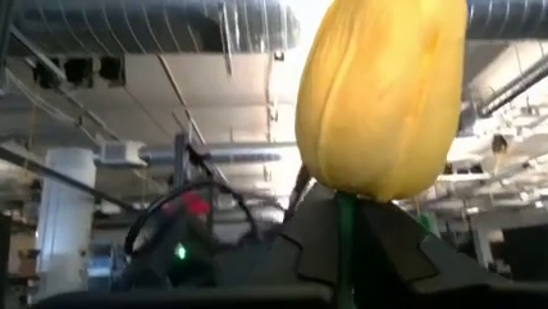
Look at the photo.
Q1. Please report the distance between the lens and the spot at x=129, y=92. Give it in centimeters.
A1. 402.3 centimeters

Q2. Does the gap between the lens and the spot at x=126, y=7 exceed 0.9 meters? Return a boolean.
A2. true

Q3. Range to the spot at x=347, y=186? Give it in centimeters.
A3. 9.2 centimeters

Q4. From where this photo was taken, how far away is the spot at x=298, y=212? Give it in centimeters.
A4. 8.5 centimeters

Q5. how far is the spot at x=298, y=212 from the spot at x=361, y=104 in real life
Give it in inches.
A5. 1.0 inches

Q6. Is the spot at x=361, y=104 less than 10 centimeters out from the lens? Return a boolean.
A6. true

